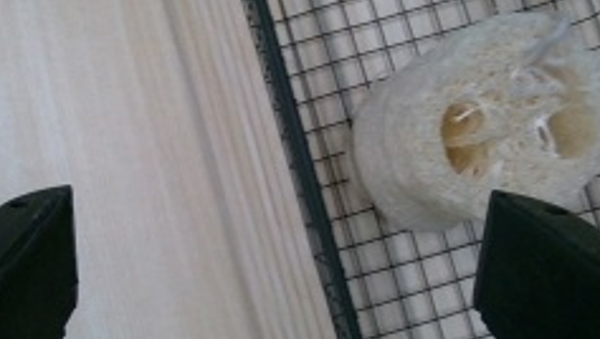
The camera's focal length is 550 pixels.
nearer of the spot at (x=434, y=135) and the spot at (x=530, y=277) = The spot at (x=530, y=277).
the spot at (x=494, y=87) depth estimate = 0.17 meters.
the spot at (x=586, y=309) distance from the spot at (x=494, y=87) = 0.10 meters.
